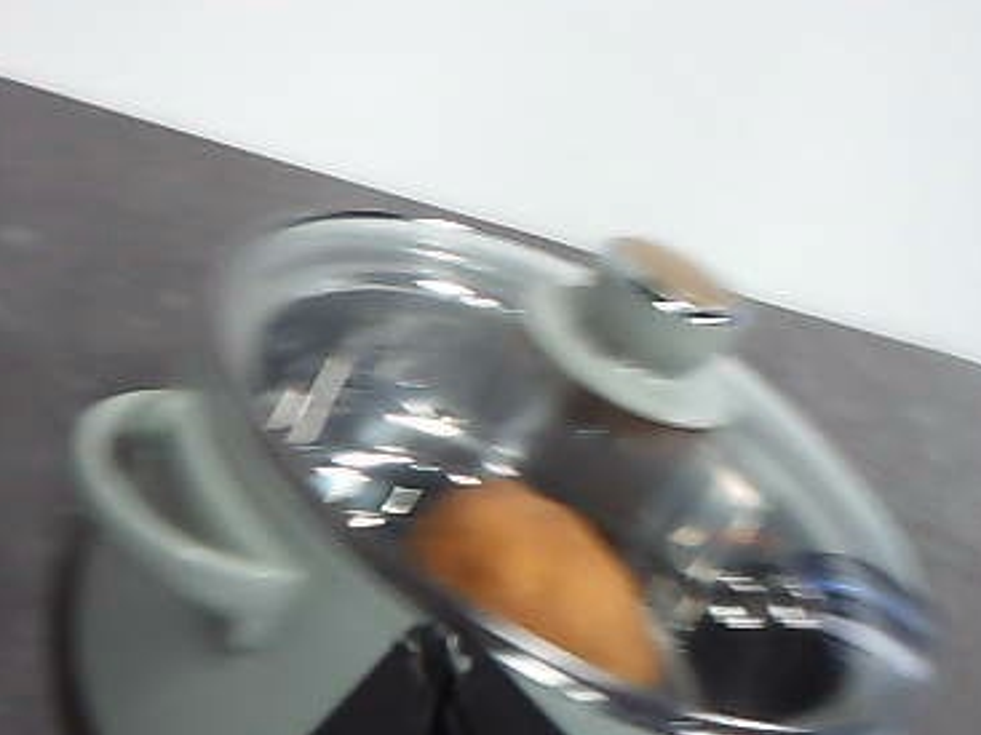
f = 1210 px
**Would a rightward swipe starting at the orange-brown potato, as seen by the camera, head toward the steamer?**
no

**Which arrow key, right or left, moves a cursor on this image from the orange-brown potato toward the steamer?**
left

